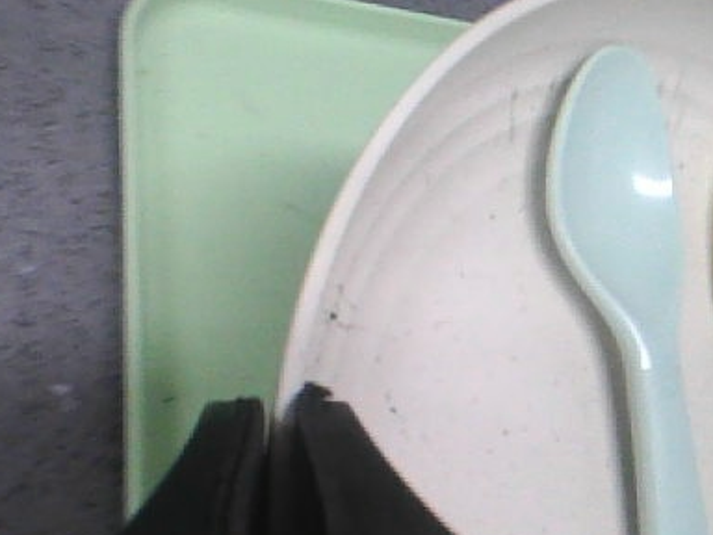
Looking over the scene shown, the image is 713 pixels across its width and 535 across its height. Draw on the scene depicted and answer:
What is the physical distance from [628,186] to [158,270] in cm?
14.1

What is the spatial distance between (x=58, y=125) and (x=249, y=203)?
0.216 ft

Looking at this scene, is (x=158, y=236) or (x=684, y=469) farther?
(x=158, y=236)

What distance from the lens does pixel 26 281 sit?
9.92 inches

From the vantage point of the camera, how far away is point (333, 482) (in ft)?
0.32

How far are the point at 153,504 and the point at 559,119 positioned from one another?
0.12 m

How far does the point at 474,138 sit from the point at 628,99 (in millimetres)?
38

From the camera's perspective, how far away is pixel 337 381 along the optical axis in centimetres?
15.3

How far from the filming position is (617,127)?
0.630 ft

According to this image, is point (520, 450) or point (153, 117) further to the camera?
point (153, 117)

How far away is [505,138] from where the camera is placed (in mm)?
181

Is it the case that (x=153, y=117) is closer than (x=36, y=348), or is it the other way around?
(x=36, y=348)

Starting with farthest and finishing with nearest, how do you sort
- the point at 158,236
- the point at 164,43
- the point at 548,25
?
the point at 164,43, the point at 158,236, the point at 548,25

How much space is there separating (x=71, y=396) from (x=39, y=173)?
71 mm

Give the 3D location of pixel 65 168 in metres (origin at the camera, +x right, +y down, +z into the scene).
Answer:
(-0.089, -0.031, 0.274)

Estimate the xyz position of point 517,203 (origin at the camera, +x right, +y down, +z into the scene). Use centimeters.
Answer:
(3.2, -1.3, 18.4)

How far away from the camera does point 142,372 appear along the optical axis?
25.0 centimetres

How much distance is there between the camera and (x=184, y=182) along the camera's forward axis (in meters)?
0.29

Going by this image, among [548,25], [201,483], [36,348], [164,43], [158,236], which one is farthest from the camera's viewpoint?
[164,43]

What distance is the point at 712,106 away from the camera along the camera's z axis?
0.20 meters

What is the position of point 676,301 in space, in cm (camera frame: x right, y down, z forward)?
(6.5, 0.7, 19.4)

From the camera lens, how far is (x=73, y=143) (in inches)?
10.97

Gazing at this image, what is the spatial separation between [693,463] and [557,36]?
87 mm
